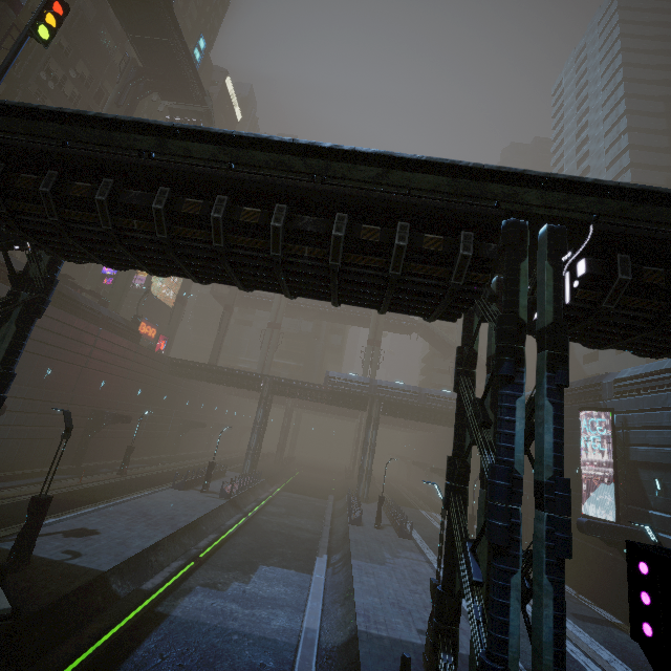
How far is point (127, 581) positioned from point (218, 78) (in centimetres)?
7804

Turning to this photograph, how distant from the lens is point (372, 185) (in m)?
7.52

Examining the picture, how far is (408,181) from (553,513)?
6969 mm

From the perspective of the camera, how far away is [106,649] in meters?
10.6

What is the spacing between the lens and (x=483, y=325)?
6962 centimetres

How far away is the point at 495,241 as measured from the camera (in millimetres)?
8625

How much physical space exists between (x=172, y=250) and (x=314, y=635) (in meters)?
14.0

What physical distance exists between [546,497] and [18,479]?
101 feet

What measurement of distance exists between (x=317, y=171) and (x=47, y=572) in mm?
16717

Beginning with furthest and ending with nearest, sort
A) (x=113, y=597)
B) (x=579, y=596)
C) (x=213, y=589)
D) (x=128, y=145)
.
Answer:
(x=579, y=596)
(x=213, y=589)
(x=113, y=597)
(x=128, y=145)

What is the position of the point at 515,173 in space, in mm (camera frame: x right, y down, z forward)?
(3492, -3146, 6516)

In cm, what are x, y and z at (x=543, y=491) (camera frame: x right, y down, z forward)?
(374, 280, 604)

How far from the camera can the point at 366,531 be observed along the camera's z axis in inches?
1039

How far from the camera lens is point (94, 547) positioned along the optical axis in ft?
49.1

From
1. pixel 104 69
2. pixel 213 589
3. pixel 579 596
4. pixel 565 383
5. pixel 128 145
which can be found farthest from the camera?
pixel 104 69

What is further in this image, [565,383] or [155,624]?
[155,624]

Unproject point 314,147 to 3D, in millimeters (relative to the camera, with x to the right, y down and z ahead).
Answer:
(-436, -3815, 6801)

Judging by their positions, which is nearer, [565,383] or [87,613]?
[565,383]

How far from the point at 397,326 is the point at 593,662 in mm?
46537

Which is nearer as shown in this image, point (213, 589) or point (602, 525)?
point (213, 589)

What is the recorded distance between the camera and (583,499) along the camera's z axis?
22.1 meters

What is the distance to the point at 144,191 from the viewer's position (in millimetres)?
7891

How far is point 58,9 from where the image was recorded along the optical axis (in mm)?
14445
